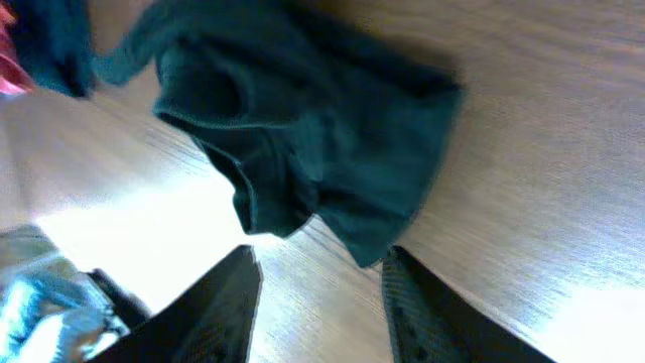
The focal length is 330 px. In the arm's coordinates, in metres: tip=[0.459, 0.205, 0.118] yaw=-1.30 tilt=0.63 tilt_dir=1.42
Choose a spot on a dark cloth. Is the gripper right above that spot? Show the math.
Dark cloth: at (314, 115)
Where the gripper would land: (436, 205)
Gap right in the image ≈ -0.058 m
Gap up in the image ≈ 0.053 m
Image right, in the arm's axes = (cos(yaw), sin(yaw)) = (cos(-1.30), sin(-1.30)) = (0.267, -0.964)
Image up, in the arm's axes = (-sin(yaw), cos(yaw)) = (0.964, 0.267)
Move = gap right × image right + gap up × image up = -0.058 × (0.267, -0.964) + 0.053 × (0.964, 0.267) = (0.036, 0.070) m
New position = tip + move = (0.459, 0.205) + (0.036, 0.070) = (0.495, 0.275) m
Length of the move = √(0.036² + 0.070²) = 0.079 m
Lined up (within 0.02 m)? 0.079 ≥ 0.02, so no
